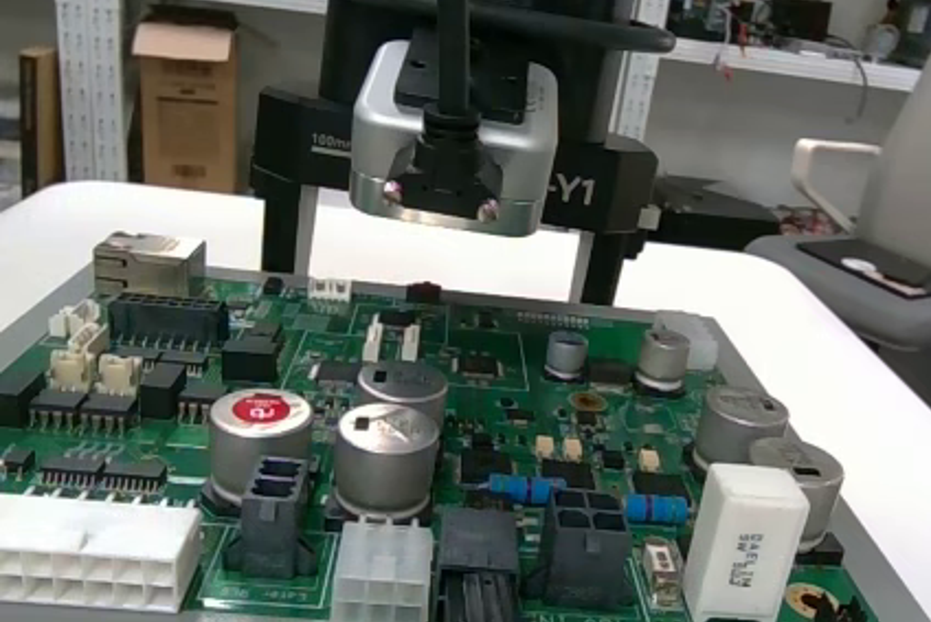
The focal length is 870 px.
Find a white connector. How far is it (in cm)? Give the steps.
Position in the image: (71, 552)
Edge pixels: (95, 608), (102, 503)
Span in the image = √((102 − 95)² + (608 − 503)²) = 105 px
Actual span ≈ 1.6 cm
Depth = focal length × actual span ÷ span in the image = 870 × 1.6 ÷ 105 = 13.3 cm
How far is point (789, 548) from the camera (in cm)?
13.5
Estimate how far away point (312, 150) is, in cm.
24.1
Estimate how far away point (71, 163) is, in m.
2.263
